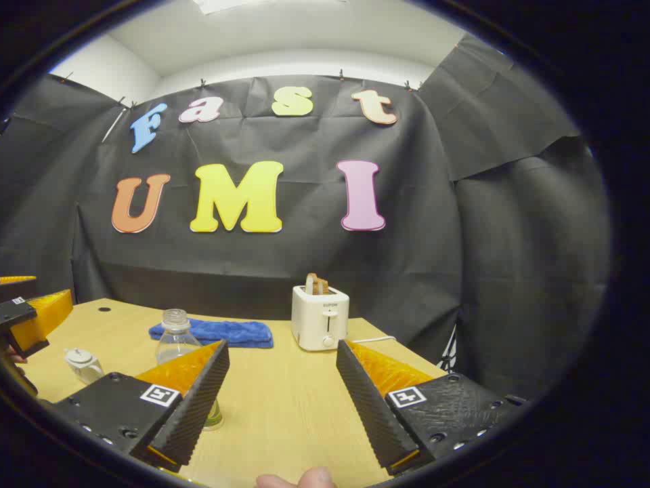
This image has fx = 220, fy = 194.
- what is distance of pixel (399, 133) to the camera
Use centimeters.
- About 82.2 centimeters.
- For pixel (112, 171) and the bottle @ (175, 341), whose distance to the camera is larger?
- Pixel (112, 171).
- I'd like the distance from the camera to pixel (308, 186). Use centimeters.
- About 78.6 centimeters.
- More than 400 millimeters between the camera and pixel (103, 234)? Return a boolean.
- True
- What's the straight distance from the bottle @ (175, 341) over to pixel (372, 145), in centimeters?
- About 96.3 centimeters.
